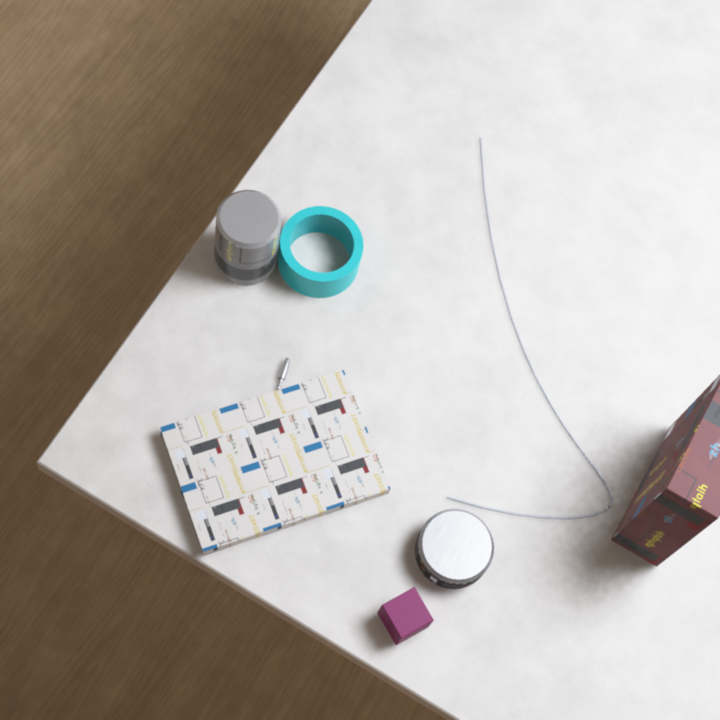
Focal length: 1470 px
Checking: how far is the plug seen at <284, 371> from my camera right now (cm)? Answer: 170
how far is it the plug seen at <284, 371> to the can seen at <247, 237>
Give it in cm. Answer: 17
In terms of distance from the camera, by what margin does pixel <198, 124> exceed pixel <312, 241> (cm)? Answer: 87
